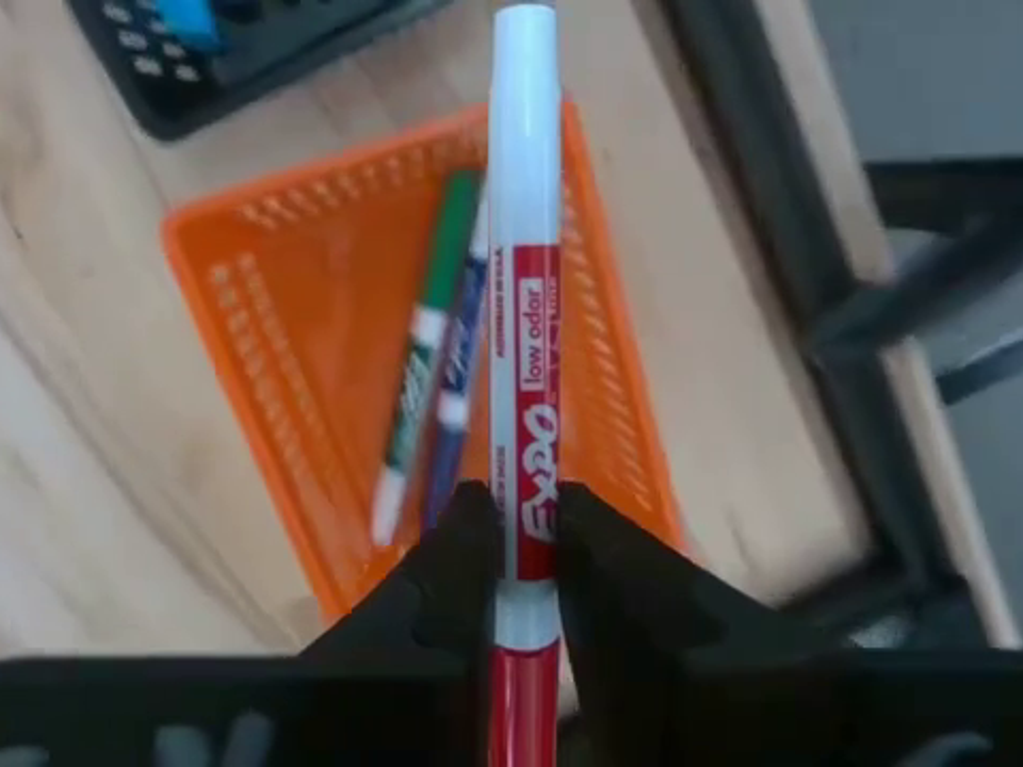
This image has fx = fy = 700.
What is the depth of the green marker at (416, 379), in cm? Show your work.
Physical size ≈ 13.9 cm
Endpoints: (376, 544), (468, 172)
Size in the image = √((468 - 376)² + (544 - 172)²) = 383 px
Depth = focal length × physical size / size in the image = 700 × 13.9 / 383 = 25.4 cm
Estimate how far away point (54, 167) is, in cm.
22.6
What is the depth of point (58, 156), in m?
0.225
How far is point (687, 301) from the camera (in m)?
0.255
